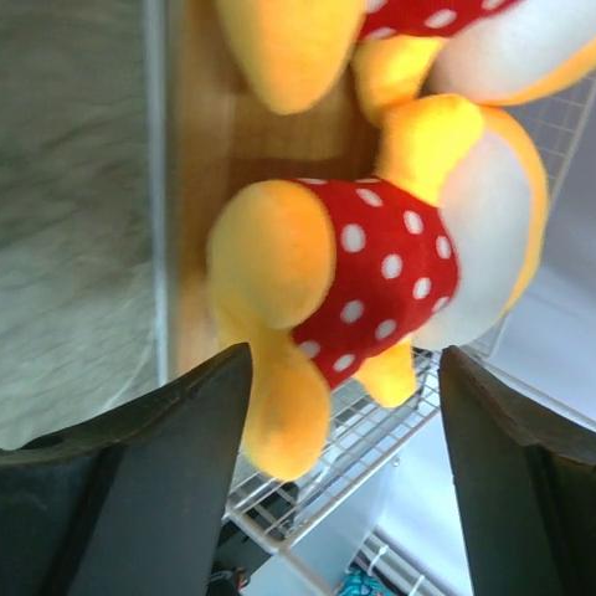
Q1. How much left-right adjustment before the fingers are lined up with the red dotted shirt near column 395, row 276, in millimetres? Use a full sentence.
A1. Taken left-right from the claw, the red dotted shirt near column 395, row 276 is located 17 mm to the right.

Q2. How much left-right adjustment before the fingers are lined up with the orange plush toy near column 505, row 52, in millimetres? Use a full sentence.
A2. Taken left-right from the claw, the orange plush toy near column 505, row 52 is located 58 mm to the right.

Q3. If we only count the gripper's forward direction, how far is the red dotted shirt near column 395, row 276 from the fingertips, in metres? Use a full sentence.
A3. The forward distance from the fingertips along the tool axis to the red dotted shirt near column 395, row 276 is 0.030 m.

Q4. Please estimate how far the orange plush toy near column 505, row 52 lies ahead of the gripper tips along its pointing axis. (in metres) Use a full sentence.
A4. Only counting the approach direction, the orange plush toy near column 505, row 52 is forward of the fingertip plane by 0.101 m.

